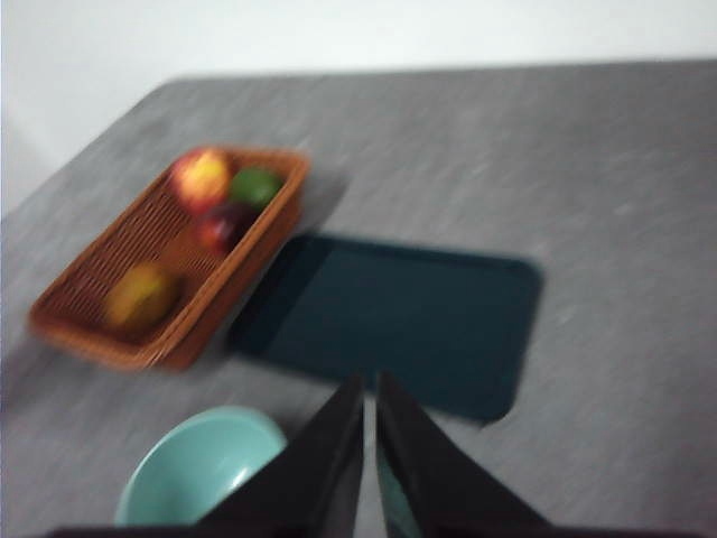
[request] Is the dark teal plate located at (x=340, y=308) still farther away than 0.6 metres along the line the tool tip is pointing? Return a boolean.
[reply] False
[request] Do we move right or left to line up with the dark teal plate located at (x=340, y=308)?
[reply] Left, that's it.
[request] In the image from the wrist camera, what shift lines the gripper up on the bowl located at (x=210, y=454) in m? No need to be exact.
[reply] 0.12 metres left and 0.19 metres down, then it's aligned.
[request] Along the gripper's pointing direction, how far is the fingertip plane from the bowl located at (x=210, y=454) in m? No need to be exact.
[reply] 0.20 metres more.
